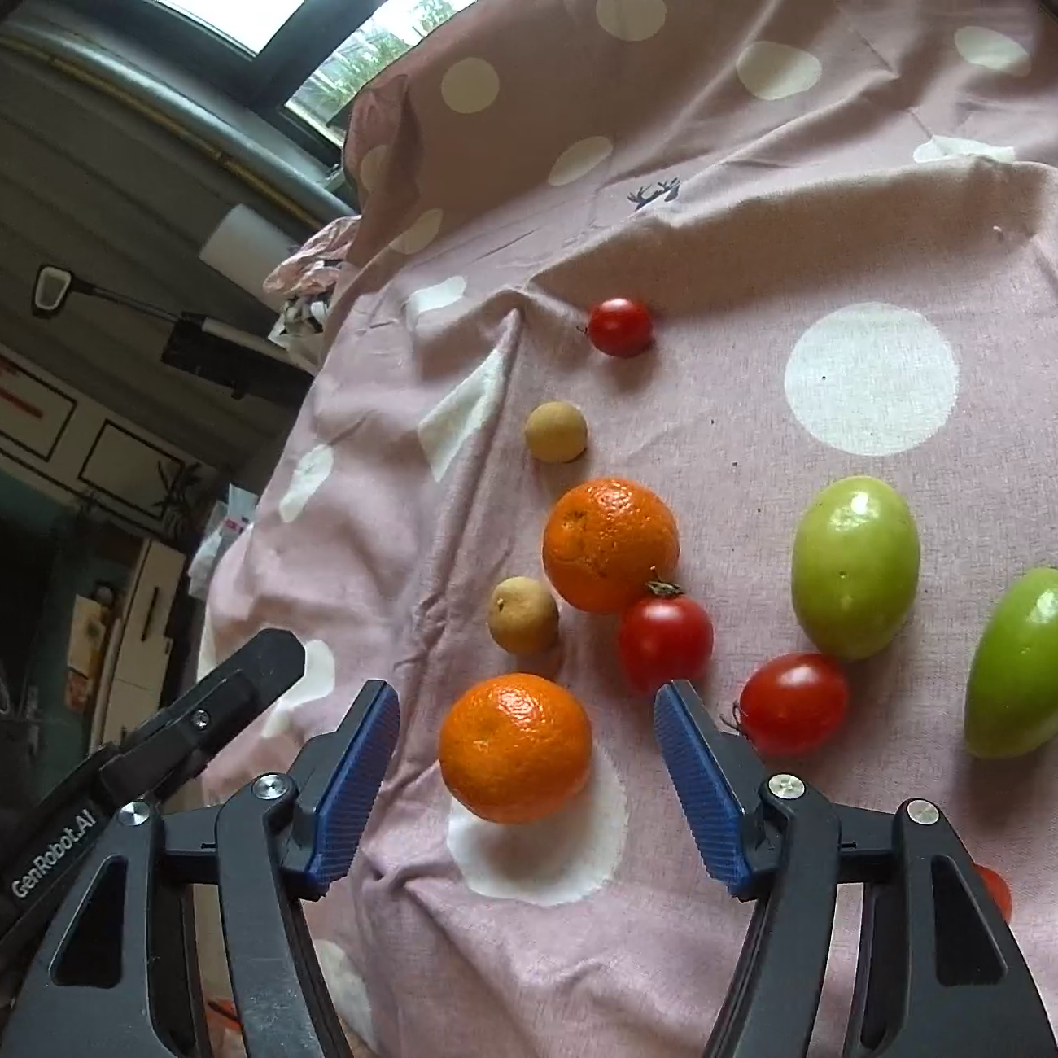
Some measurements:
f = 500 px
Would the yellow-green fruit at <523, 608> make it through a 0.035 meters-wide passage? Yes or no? yes
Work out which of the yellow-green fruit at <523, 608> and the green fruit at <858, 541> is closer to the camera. the green fruit
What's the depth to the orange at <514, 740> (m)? 0.125 meters
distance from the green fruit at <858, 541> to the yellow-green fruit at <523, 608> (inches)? 4.1 inches
